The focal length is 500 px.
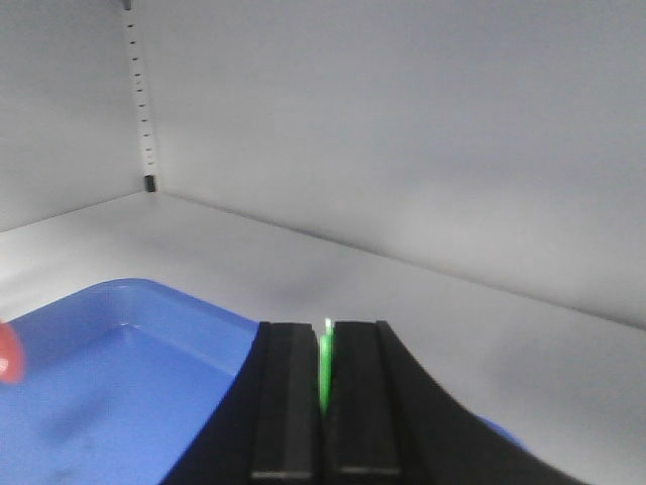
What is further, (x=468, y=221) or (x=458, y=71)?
(x=468, y=221)

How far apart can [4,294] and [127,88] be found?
31.6cm

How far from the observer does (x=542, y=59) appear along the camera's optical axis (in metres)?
0.36

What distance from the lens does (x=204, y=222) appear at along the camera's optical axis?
0.58m

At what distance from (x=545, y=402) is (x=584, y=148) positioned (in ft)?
0.60

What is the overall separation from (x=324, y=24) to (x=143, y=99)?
0.981 ft

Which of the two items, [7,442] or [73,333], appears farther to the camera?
[73,333]

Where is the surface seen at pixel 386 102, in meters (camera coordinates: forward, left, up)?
(0.450, -0.057, 0.112)

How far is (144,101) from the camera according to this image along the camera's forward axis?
652mm

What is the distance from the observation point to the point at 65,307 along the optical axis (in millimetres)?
352

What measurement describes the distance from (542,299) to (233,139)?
1.211 ft

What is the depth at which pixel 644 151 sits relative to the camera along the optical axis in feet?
1.12

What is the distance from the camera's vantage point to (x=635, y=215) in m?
0.36

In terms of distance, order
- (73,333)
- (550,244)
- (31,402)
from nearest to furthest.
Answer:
(31,402) < (73,333) < (550,244)

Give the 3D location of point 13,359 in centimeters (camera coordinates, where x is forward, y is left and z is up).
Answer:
(27.5, 16.9, -7.3)

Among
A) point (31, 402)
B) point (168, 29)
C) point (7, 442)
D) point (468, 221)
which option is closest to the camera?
point (7, 442)

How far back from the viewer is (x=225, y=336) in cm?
32.9

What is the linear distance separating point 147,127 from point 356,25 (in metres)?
0.34

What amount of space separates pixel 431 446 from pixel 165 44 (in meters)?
0.63

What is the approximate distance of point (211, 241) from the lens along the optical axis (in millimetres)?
532

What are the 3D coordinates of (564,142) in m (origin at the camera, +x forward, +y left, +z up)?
(0.371, -0.178, 0.062)

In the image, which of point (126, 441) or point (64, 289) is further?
point (64, 289)

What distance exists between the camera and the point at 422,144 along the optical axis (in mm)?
441
